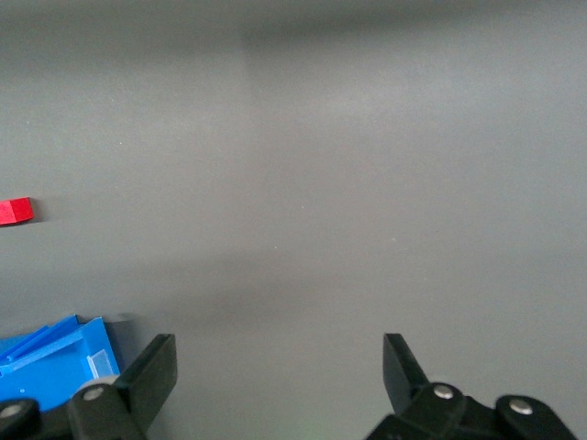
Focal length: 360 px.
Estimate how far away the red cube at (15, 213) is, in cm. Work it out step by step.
Real size ≈ 3.8 cm
Edges: (14, 199), (17, 222)
Apparent size = sqrt((17 - 14)^2 + (222 - 199)^2) = 23 px
Depth = focal length * real size / apparent size = 360 * 3.8 / 23 = 59.5 cm
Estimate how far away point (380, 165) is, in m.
0.548
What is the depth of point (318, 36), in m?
0.511
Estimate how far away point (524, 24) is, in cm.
50.0
